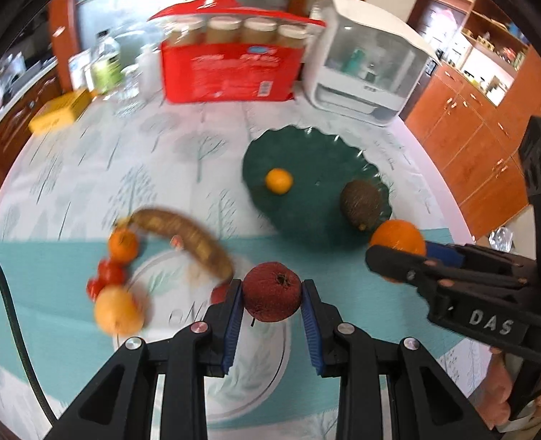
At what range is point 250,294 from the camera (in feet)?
0.35

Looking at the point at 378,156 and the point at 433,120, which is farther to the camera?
the point at 433,120

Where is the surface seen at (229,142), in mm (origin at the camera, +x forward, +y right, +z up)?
(361, -70, 134)

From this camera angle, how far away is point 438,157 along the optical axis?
150.0 cm

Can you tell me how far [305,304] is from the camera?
10.3cm

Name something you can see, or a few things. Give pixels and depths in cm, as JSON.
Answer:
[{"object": "dark red fruit", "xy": [272, 291], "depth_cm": 10.4}]

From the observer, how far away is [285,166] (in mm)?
341

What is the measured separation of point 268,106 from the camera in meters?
0.45

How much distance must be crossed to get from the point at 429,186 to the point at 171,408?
0.58 m

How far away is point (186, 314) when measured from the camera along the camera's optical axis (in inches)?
8.40

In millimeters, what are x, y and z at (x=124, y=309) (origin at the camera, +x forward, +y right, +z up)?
(163, -138, -83)

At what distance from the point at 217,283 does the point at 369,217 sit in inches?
8.28

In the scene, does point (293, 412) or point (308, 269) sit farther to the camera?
point (308, 269)

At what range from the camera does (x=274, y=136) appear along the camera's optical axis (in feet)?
1.17

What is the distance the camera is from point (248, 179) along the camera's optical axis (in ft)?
0.97

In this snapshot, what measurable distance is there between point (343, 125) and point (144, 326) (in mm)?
531

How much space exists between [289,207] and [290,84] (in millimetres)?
320

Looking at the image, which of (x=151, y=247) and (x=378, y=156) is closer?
(x=151, y=247)
